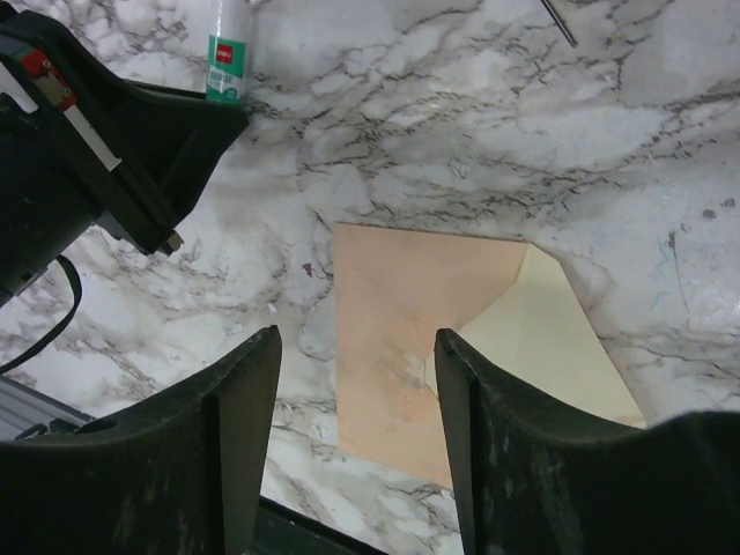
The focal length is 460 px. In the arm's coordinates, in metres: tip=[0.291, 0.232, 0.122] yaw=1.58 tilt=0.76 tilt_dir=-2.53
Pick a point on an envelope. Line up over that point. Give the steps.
Envelope: at (405, 283)
Spot straight below the gripper: (459, 269)
Gap right in the picture ≈ -0.031 m
Gap up in the picture ≈ -0.012 m
Picture right, in the arm's axes = (cos(yaw), sin(yaw)) = (cos(1.58), sin(1.58)) = (-0.009, 1.000)
Picture up, in the arm's axes = (-sin(yaw), cos(yaw)) = (-1.000, -0.009)
Move = gap right * picture right + gap up * picture up = -0.031 * (-0.009, 1.000) + (-0.012) * (-1.000, -0.009) = (0.012, -0.031) m
Goal = tip + move = (0.291, 0.232) + (0.012, -0.031) = (0.303, 0.201) m
Length of the move = sqrt(0.012^2 + (-0.031)^2) = 0.033 m
Lined up before the move (within 0.02 m)? 0.033 >= 0.02, so no
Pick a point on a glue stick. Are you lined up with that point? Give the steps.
Glue stick: at (235, 49)
Spot straight below the gripper: (459, 269)
Gap right in the picture ≈ -0.120 m
Gap up in the picture ≈ 0.116 m
Picture right, in the arm's axes = (cos(yaw), sin(yaw)) = (cos(1.58), sin(1.58)) = (-0.009, 1.000)
Picture up, in the arm's axes = (-sin(yaw), cos(yaw)) = (-1.000, -0.009)
Move = gap right * picture right + gap up * picture up = -0.120 * (-0.009, 1.000) + 0.116 * (-1.000, -0.009) = (-0.115, -0.121) m
Goal = tip + move = (0.291, 0.232) + (-0.115, -0.121) = (0.176, 0.111) m
Length of the move = sqrt((-0.115)^2 + (-0.121)^2) = 0.167 m
Lined up (within 0.02 m)? 0.167 >= 0.02, so no
